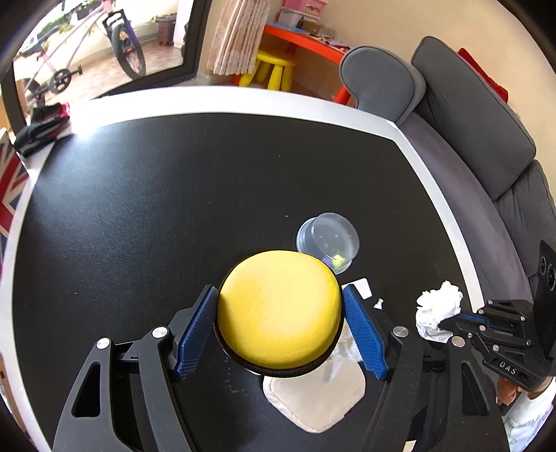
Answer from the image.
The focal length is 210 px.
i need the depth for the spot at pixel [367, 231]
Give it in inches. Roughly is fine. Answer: 9
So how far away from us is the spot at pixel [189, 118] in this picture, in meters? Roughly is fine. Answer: 0.24
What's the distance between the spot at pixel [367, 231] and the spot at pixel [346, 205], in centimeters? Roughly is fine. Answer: 4
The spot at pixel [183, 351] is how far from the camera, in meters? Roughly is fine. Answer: 0.07
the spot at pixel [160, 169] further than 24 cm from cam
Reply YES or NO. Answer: NO.
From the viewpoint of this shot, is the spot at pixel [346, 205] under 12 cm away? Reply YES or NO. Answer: NO.
